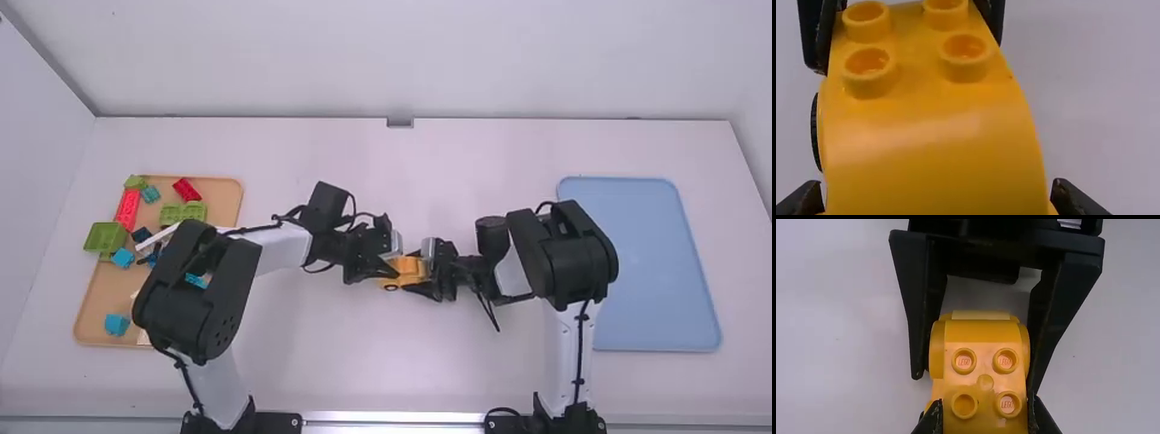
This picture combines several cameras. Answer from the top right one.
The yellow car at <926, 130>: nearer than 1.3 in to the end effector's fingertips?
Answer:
No
